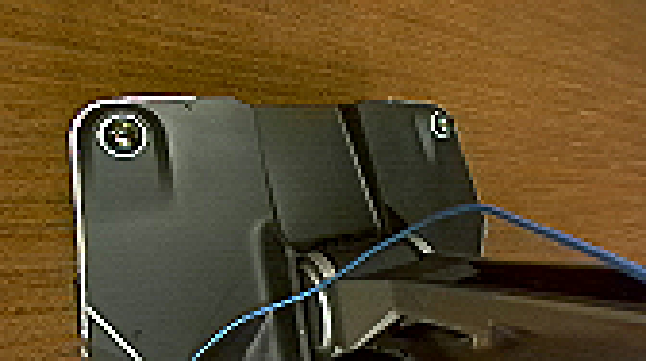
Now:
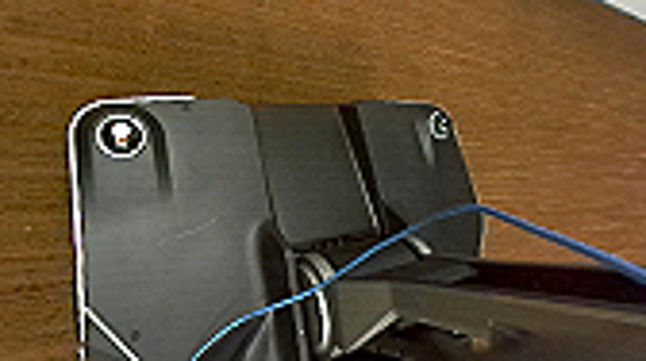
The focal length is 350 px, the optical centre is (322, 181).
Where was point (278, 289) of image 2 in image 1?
[279, 289]
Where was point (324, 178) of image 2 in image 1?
[325, 178]
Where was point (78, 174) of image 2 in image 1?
[81, 175]
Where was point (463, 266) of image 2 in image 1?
[465, 266]
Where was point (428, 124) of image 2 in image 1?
[429, 124]
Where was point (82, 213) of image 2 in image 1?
[84, 212]
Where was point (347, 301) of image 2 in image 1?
[348, 301]
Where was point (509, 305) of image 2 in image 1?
[510, 299]
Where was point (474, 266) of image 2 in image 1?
[476, 266]
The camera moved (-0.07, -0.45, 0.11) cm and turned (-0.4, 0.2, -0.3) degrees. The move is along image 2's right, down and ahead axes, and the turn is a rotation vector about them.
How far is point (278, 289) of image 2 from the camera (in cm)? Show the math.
Match in image 1: (279, 289)
Lens distortion: small
Corrected for the turn = (279, 289) rotated by (0.4, -0.2, 0.3) degrees = (277, 286)
Parallax in y = 286 - 289 = -3 px, too small to triangulate
Depth: about 44.3 cm
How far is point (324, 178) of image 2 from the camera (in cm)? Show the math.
Match in image 1: (325, 178)
Lens distortion: small
Corrected for the turn = (325, 178) rotated by (0.4, -0.2, 0.3) degrees = (324, 176)
Parallax in y = 176 - 178 = -2 px, too small to triangulate
Depth: about 57.8 cm
